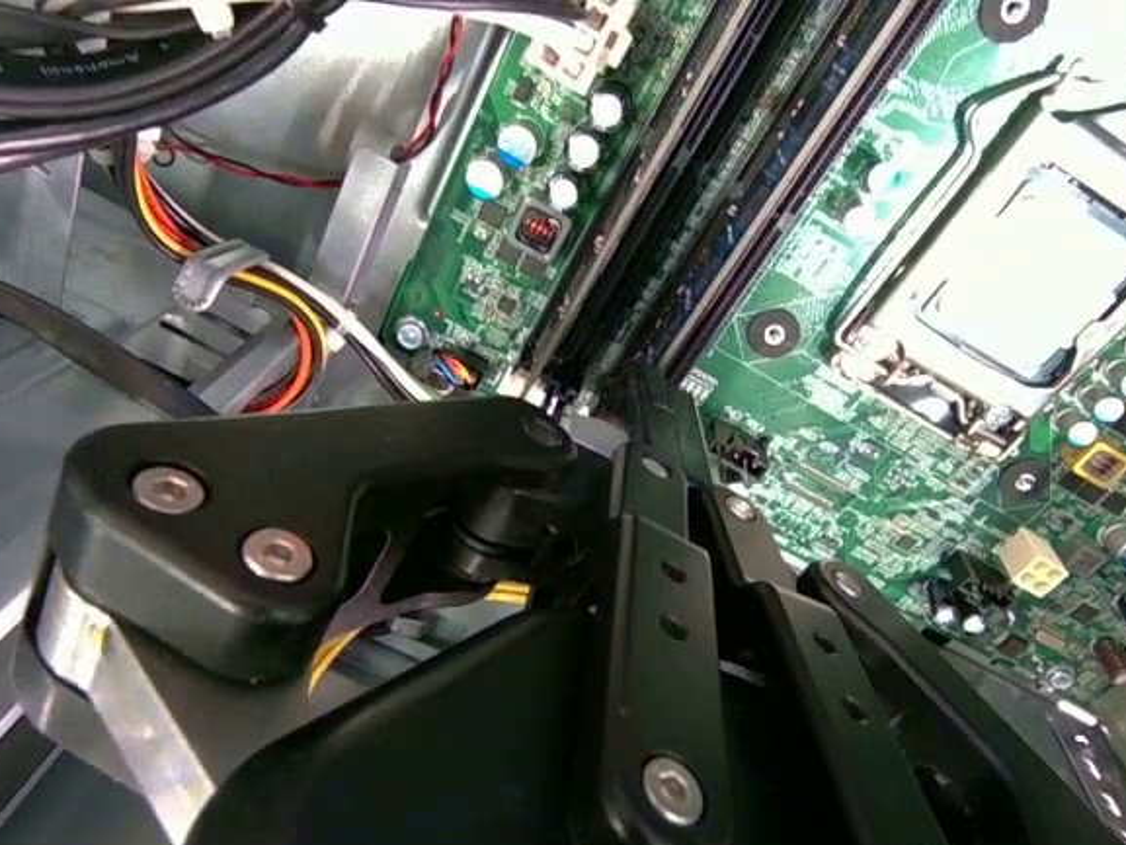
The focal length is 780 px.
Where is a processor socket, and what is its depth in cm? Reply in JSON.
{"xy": [1050, 233], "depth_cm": 15.6}
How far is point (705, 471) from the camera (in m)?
0.141
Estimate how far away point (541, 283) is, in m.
0.177
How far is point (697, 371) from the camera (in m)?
0.186
